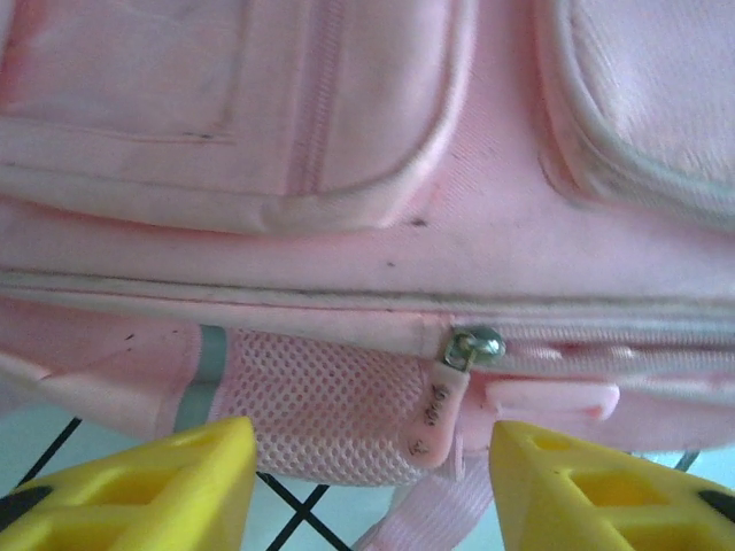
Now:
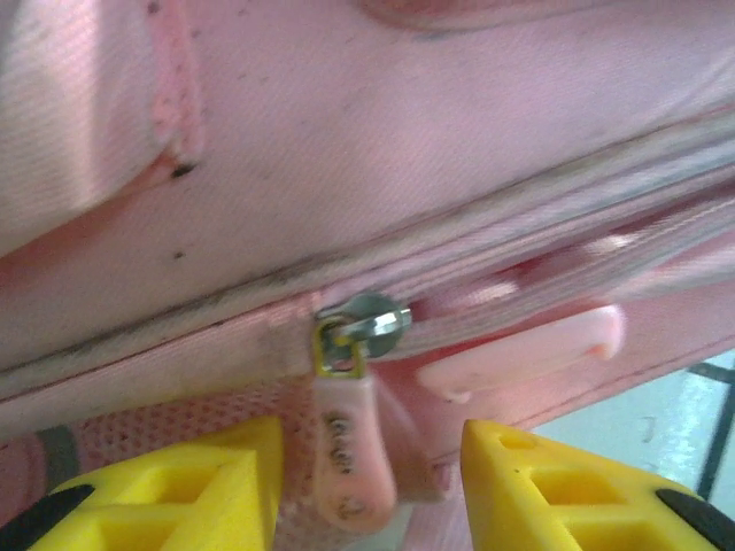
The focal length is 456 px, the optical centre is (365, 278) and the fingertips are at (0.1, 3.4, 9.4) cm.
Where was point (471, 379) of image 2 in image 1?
[520, 399]
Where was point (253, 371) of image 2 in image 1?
[403, 345]
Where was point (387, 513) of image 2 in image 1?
[438, 462]
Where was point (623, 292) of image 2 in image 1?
[624, 382]
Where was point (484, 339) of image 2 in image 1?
[536, 378]
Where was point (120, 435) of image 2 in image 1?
[265, 353]
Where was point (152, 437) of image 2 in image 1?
[286, 363]
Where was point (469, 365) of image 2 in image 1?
[522, 390]
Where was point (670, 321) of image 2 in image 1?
[642, 416]
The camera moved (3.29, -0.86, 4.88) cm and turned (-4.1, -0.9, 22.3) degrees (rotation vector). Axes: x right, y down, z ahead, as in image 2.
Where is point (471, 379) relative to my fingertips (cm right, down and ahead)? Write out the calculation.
Match in image 1: (520, 399)
Lens distortion: small
Corrected for the turn = (520, 399) rotated by (4.1, 0.9, -22.3) degrees = (554, 298)
Shift in x = 554 − 471 = 83 px
Pixels from centre = 554 − 365 = 189 px
Depth = (focal length × move right − pixels from centre × move ahead) / shift = (456 × 3.29 − 189 × 4.88) / 83 = (1500.24 − 922.32) / 83 = 577.92 / 83 = 7.0 cm
Right of the camera = (x − centre x) × depth / focal length = (471 − 365) × 7.0 / 456 = 1.6 cm
Down from the camera = (y − centre y) × depth / focal length = (379 − 278) × 7.0 / 456 = 1.6 cm
Offset = (right, down, depth) − fingertips = (1.6, 1.6, 7.0) − (0.1, 3.4, 9.4) = (1.5, -1.8, -2.4) cm
Between the fingers? no
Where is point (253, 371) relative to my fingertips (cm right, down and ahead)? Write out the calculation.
Match in image 1: (403, 345)
Lens distortion: small
Corrected for the turn = (403, 345) rotated by (4.1, 0.9, -22.3) degrees = (426, 292)
Shift in x = 426 − 253 = 173 px
Pixels from centre = 426 − 365 = 61 px
Depth = (focal length × move right − pixels from centre × move ahead) / shift = (456 × 3.29 − 61 × 4.88) / 173 = (1500.24 − 297.68) / 173 = 1202.56 / 173 = 7.0 cm
Right of the camera = (x − centre x) × depth / focal length = (253 − 365) × 7.0 / 456 = -1.7 cm
Down from the camera = (y − centre y) × depth / focal length = (371 − 278) × 7.0 / 456 = 1.4 cm
Offset = (right, down, depth) − fingertips = (-1.7, 1.4, 7.0) − (0.1, 3.4, 9.4) = (-1.8, -2.0, -2.4) cm
Between the fingers? no
